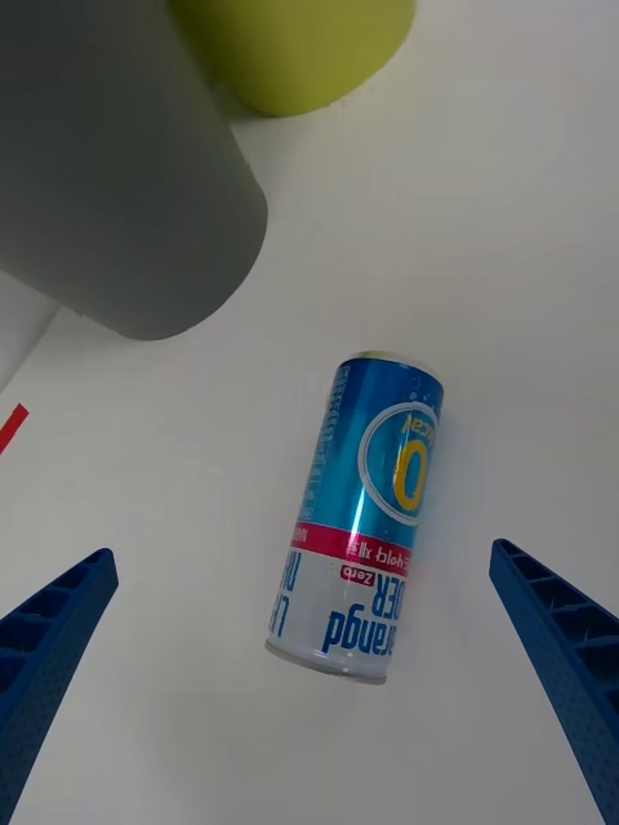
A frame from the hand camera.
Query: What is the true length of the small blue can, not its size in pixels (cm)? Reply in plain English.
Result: My estimate is 12.8 centimeters.
